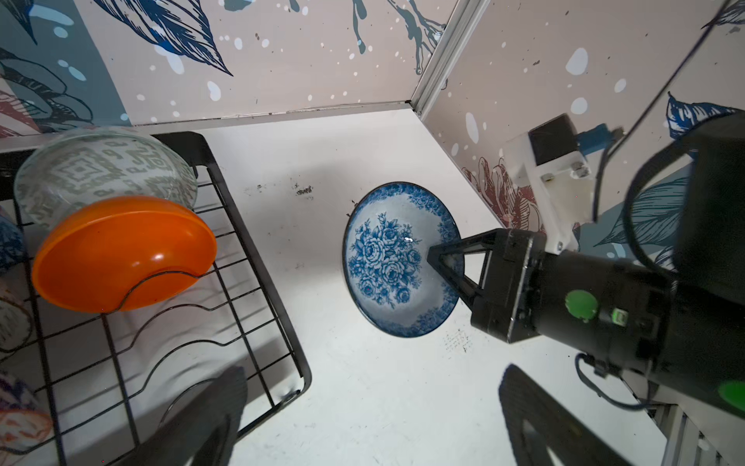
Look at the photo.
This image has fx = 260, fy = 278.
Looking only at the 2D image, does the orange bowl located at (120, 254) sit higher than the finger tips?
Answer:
yes
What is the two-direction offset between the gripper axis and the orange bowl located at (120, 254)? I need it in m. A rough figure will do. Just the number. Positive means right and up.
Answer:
(-0.21, -0.03)
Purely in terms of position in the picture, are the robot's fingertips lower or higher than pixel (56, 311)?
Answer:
lower
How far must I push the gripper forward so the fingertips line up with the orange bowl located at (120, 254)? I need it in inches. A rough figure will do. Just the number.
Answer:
5
